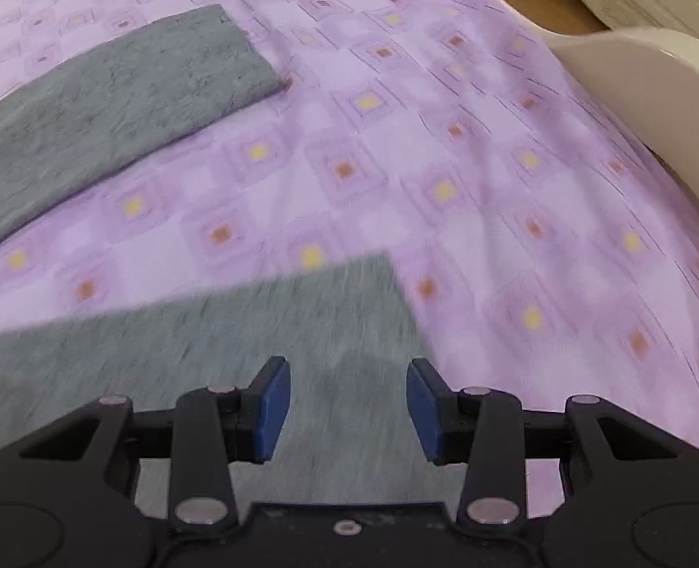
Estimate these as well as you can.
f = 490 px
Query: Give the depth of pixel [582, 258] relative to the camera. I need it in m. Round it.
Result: 0.26m
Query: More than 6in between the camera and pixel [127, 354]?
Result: yes
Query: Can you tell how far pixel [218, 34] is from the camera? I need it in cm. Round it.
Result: 35cm
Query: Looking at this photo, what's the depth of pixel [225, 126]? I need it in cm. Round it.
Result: 30cm
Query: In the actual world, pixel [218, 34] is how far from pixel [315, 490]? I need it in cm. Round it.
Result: 34cm
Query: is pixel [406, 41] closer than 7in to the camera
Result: no
